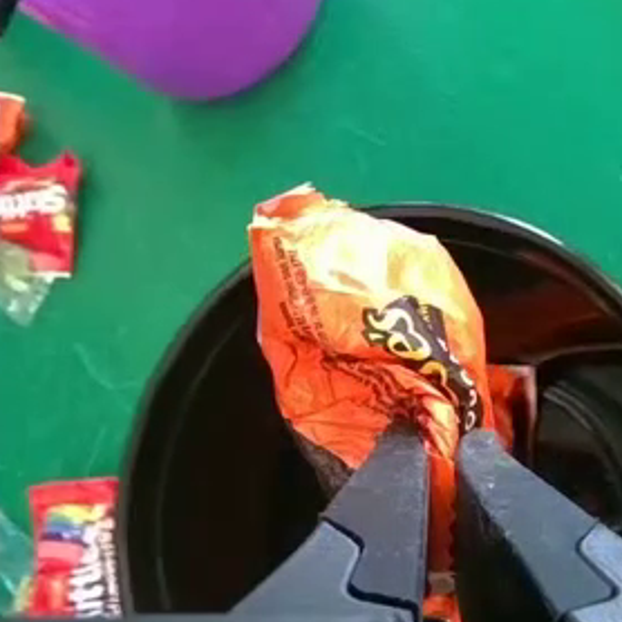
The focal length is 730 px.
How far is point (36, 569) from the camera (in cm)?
31.5
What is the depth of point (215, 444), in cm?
22.0
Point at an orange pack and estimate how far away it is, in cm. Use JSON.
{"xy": [370, 316], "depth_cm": 10.6}
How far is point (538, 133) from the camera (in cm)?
30.7
